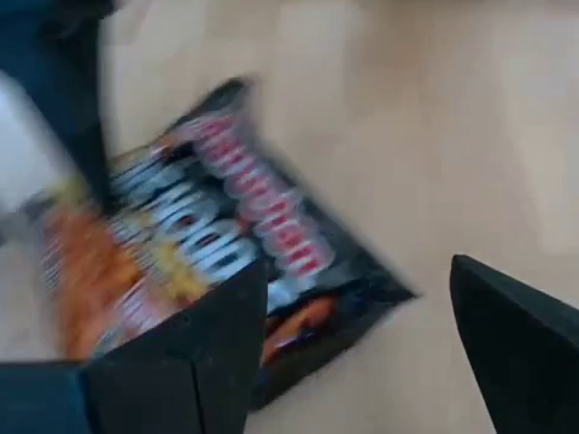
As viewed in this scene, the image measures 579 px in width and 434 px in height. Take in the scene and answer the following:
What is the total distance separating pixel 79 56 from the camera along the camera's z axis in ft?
0.449

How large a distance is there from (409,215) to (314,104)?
82mm

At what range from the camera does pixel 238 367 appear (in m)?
0.079

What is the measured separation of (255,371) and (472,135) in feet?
0.564

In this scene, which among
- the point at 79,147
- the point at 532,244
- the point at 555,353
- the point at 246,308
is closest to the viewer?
the point at 555,353

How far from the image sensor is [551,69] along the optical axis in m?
0.225

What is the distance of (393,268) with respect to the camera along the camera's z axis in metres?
0.166

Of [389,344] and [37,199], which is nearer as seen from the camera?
[389,344]

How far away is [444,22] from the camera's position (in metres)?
0.248

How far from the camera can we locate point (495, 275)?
0.089 m

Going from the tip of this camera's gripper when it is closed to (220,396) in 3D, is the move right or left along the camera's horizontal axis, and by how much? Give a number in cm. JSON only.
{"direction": "left", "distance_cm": 3.0}

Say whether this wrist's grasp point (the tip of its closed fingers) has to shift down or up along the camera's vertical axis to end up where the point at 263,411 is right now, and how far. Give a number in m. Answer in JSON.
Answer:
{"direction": "down", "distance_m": 0.051}

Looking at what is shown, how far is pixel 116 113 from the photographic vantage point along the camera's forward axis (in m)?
0.215

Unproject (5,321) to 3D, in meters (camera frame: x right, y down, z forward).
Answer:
(-0.112, 0.041, 0.161)

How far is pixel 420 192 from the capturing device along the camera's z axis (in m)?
0.185

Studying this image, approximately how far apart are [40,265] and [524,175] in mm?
227

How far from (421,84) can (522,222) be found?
0.096 meters

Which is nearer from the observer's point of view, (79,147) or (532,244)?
(79,147)

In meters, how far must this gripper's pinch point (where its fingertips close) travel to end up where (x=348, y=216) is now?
0.075

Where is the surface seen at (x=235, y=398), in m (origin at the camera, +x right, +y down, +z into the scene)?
(-0.010, 0.036, 0.078)

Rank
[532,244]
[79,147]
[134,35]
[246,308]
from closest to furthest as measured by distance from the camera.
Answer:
[246,308]
[79,147]
[532,244]
[134,35]

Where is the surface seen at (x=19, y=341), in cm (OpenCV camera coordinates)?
(-10.4, 4.8, 15.6)

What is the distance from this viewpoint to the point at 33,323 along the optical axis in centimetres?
16.0

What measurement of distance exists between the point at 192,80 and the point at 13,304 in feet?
0.461

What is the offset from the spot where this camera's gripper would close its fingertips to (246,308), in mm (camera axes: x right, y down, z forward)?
(-27, 0, -25)

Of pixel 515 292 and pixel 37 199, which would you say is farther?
pixel 37 199
